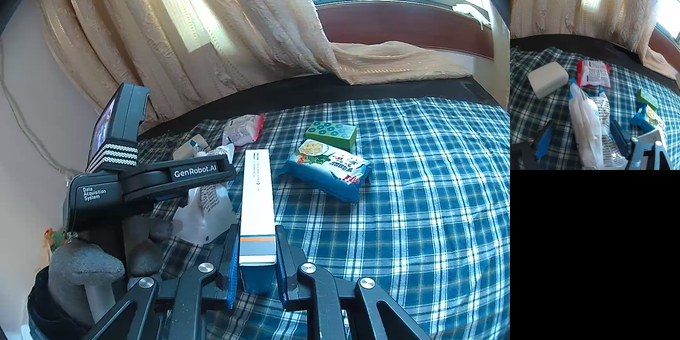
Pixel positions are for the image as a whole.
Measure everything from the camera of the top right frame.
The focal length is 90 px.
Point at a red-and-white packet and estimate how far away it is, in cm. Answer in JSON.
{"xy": [594, 73], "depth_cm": 15.5}
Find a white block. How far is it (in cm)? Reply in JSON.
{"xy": [548, 79], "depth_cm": 12.8}
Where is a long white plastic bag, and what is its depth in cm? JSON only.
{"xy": [590, 126], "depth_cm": 8.8}
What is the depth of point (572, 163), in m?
0.096
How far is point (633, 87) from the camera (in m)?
0.193
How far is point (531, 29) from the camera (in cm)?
22.8
